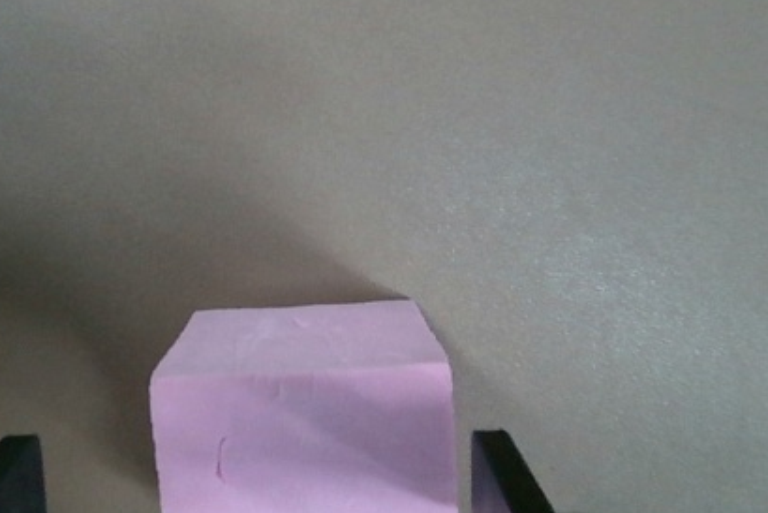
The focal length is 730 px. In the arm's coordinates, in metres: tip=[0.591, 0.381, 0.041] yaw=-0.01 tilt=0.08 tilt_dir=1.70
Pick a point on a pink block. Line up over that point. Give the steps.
Pink block: at (305, 419)
Going straight down, the gripper lands at: (258, 442)
Offset right in the picture ≈ 0.011 m
Offset up in the picture ≈ 0.011 m
Picture right, in the arm's axes = (cos(yaw), sin(yaw)) = (cos(-0.01), sin(-0.01)) = (1.000, -0.010)
Picture up, in the arm's axes = (-sin(yaw), cos(yaw)) = (0.010, 1.000)
Move = offset right × picture right + offset up × picture up = 0.011 × (1.000, -0.010) + 0.011 × (0.010, 1.000) = (0.011, 0.011) m
New position = tip + move = (0.591, 0.381) + (0.011, 0.011) = (0.602, 0.392) m
Distance to move = √(0.011² + 0.011²) = 0.016 m
Lined up before the move (within 0.02 m)? 0.016 < 0.02, so yes
